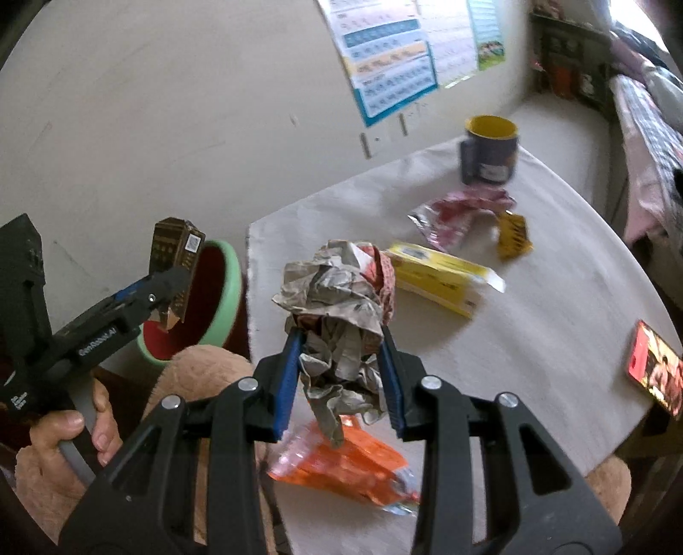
depth from camera for the point at (369, 312)
Answer in a sentence.
=> The range from the camera to the point at (369, 312) is 10.8 centimeters.
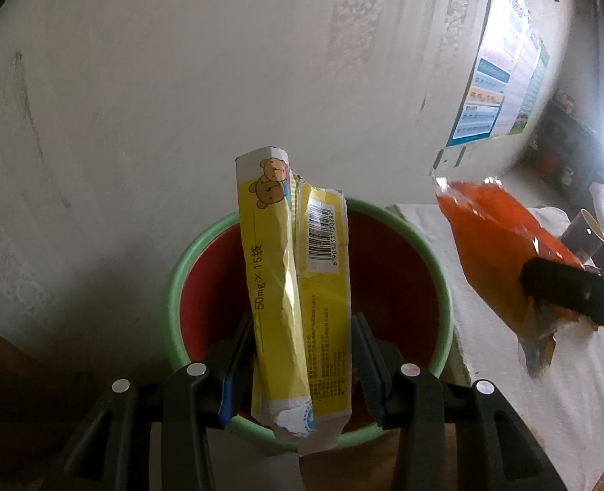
depth from camera for the point at (100, 369)
Answer in a sentence.
=> The range from the camera to the point at (100, 369) is 36.7 centimeters.
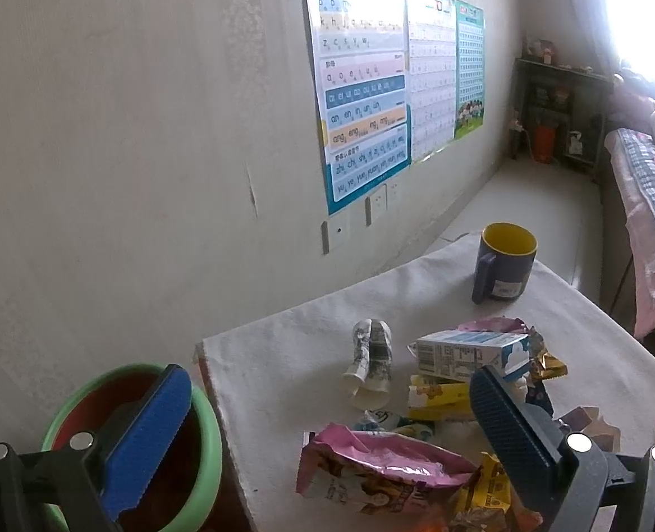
depth from camera for the point at (68, 72)
Answer in a sentence.
=> The range from the camera to the point at (68, 72) is 28.4 centimeters.
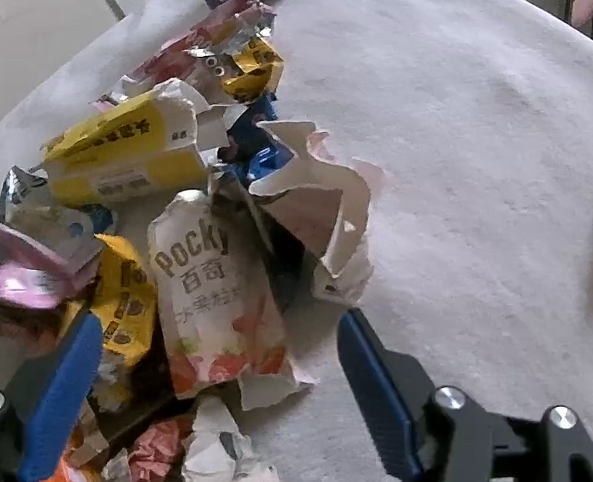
depth from camera for the point at (1, 353)
Answer in a sentence.
=> The range from the camera to the point at (1, 353) is 23.3 centimeters.
